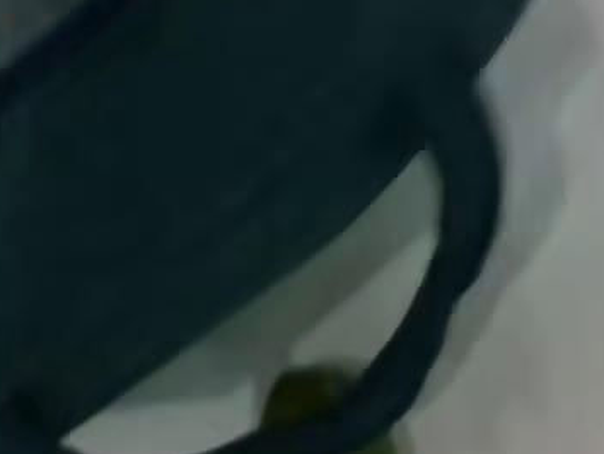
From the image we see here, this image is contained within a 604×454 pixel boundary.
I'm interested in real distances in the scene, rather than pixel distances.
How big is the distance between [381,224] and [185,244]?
0.435 feet

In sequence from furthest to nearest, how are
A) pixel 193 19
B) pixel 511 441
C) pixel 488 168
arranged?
1. pixel 511 441
2. pixel 488 168
3. pixel 193 19

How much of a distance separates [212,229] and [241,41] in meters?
0.035

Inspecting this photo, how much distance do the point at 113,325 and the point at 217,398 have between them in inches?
4.87

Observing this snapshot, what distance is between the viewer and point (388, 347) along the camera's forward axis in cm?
25.7

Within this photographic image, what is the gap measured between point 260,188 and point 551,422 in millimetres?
146

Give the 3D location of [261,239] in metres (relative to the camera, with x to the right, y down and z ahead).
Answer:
(-0.008, 0.002, 0.201)

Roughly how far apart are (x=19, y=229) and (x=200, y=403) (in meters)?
0.146

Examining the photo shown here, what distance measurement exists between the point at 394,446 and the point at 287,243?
0.107 m

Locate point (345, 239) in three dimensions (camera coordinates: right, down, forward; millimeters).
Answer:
(13, 4, 313)

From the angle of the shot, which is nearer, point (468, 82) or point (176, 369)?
point (468, 82)

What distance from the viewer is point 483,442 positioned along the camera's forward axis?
298mm

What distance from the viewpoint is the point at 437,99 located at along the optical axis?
200 millimetres

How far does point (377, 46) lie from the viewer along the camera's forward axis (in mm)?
187

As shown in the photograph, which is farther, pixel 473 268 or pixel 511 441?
pixel 511 441

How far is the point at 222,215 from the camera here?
189 mm

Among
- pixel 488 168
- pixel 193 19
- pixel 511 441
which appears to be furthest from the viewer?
pixel 511 441

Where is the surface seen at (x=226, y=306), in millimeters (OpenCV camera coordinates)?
(-16, 17, 214)

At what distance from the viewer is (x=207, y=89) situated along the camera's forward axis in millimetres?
177

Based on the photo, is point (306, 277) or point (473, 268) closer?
point (473, 268)

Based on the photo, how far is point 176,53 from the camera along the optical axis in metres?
0.172

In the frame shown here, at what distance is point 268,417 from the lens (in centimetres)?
29.4

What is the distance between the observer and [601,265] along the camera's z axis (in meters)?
0.305
